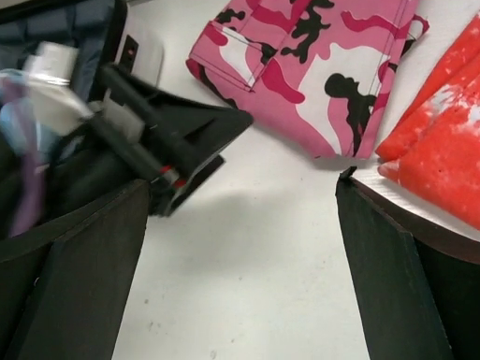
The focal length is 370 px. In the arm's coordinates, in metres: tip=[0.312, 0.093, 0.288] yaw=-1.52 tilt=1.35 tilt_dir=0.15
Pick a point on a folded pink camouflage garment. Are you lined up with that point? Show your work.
Folded pink camouflage garment: pixel (328, 23)
Going straight down, the gripper lands at: (357, 264)
Offset right in the picture ≈ 0.008 m, after correcting for the viewing angle (in raw pixels, the point is left of the landing spot)
Offset up in the picture ≈ 0.272 m
Picture right, in the arm's axes = (cos(yaw), sin(yaw)) = (cos(-1.52), sin(-1.52)) = (0.051, -0.999)
Picture up, in the arm's axes = (-sin(yaw), cos(yaw)) = (0.999, 0.051)
Move = offset right * picture right + offset up * picture up = 0.008 * (0.051, -0.999) + 0.272 * (0.999, 0.051) = (0.272, 0.006) m
Target = tip + move = (0.312, 0.093) + (0.272, 0.006) = (0.584, 0.099) m
Length of the move = sqrt(0.272^2 + 0.006^2) = 0.272 m
Lined up (within 0.02 m)? 0.272 >= 0.02, so no
